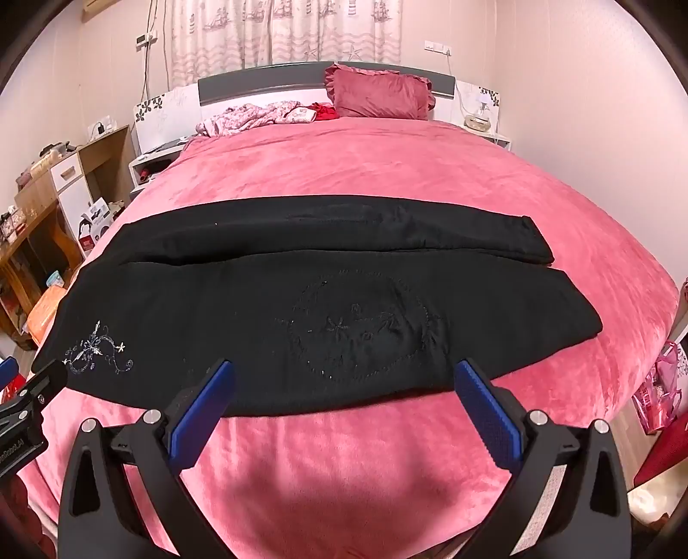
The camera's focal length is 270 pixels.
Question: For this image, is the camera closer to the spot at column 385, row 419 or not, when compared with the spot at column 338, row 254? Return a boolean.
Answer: True

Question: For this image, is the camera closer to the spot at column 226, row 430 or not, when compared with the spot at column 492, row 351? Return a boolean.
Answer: True

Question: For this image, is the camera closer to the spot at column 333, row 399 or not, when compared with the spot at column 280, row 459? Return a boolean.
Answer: False

